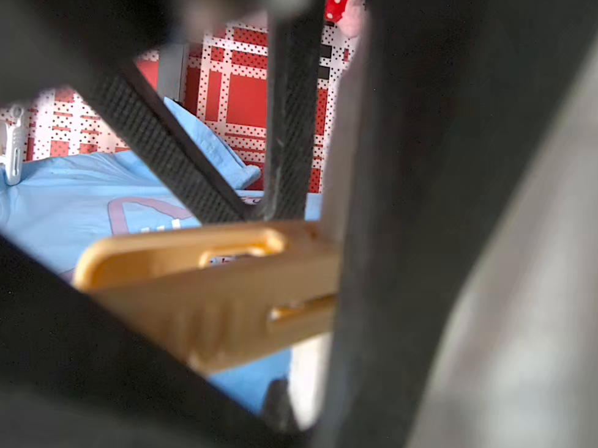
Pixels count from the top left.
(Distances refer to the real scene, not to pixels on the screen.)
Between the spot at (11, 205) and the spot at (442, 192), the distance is forty-five centimetres.
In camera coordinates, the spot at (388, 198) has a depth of three centimetres.
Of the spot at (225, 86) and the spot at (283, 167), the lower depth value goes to the spot at (283, 167).
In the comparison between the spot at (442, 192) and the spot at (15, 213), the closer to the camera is the spot at (442, 192).
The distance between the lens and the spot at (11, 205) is thirty-nine centimetres.
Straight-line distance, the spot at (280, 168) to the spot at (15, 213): thirty-seven centimetres.
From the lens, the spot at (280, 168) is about ten centimetres away.
